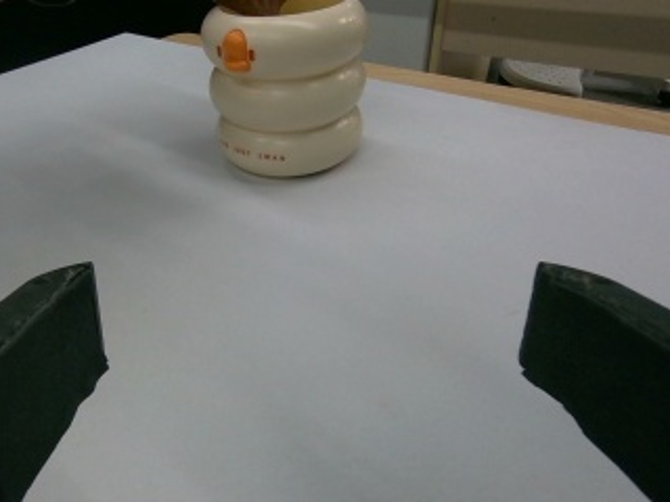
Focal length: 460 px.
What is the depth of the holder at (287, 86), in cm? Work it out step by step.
Actual size ≈ 9.6 cm
Edges: (210, 88), (363, 88)
Size in pixels = 363 − 210 = 153 px
Distance from the camera = focal length × actual size ÷ size in pixels = 460 × 9.6 ÷ 153 = 28.9 cm
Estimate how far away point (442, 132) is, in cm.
34.1
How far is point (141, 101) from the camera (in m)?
0.44
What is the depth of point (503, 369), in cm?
18.2
